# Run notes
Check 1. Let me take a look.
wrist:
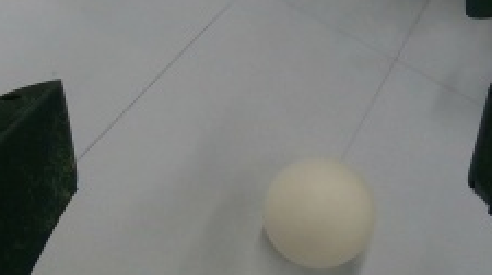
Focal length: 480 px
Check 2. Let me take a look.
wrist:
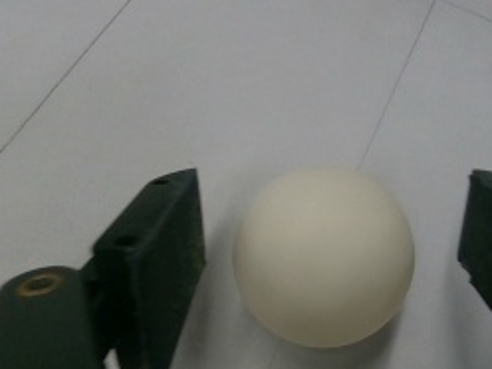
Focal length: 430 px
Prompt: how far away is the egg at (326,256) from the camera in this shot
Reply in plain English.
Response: The z-distance from the camera to the egg at (326,256) is 0.080 meters.

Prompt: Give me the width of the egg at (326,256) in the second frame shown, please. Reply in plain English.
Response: Measured across, the egg at (326,256) in the second frame shown comes to 0.037 meters.

